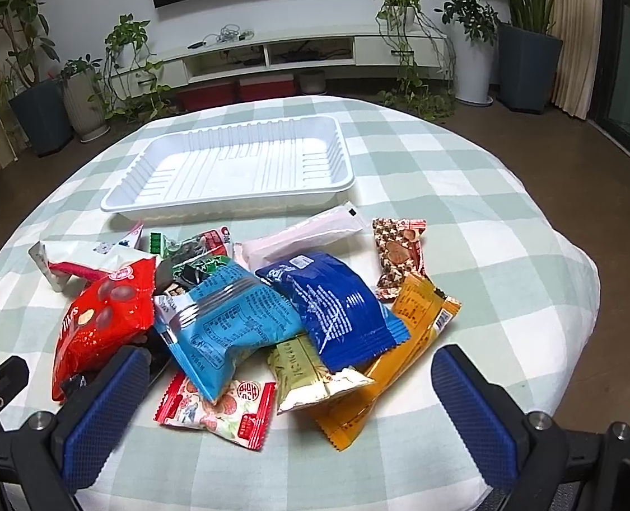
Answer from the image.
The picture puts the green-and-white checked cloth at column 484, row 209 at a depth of 12.6 inches.
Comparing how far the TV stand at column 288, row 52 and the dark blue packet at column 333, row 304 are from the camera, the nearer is the dark blue packet.
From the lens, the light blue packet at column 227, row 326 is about 7.7 inches away.
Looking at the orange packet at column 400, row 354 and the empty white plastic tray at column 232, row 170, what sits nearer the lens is the orange packet.
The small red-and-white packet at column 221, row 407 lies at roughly 7.1 inches from the camera.
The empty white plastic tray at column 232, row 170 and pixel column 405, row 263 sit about 9.9 inches from each other.
